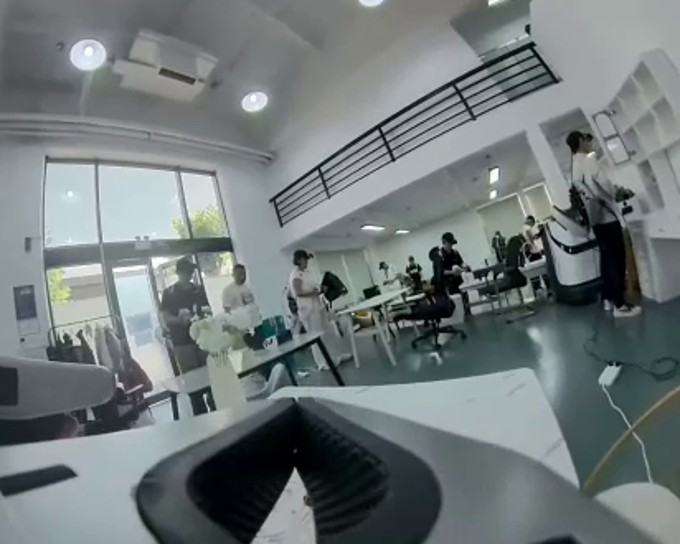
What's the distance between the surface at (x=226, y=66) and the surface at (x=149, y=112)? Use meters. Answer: The distance is about 1.799 meters.
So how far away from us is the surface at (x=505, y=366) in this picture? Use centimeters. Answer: Somewhere near 179.7 centimeters.
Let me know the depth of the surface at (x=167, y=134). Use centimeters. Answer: I'd say 360.3 centimeters.
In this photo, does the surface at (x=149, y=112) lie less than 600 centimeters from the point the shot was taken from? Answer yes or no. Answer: yes
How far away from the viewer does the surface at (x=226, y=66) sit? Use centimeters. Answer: 384.2 centimeters.
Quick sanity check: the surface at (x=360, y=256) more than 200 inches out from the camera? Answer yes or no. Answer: yes
